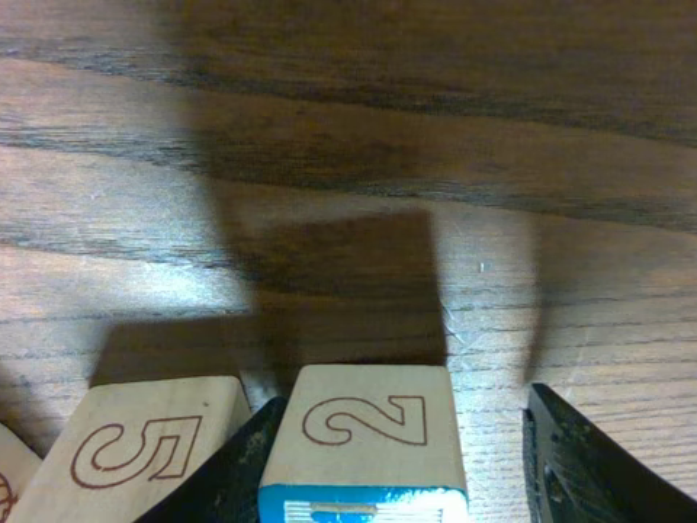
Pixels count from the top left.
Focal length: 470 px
The left/right displacement of the wooden block at (365, 464) relative to the tool tip is 5mm left.
The z-distance from the camera to the wooden block at (365, 464) is 71mm.
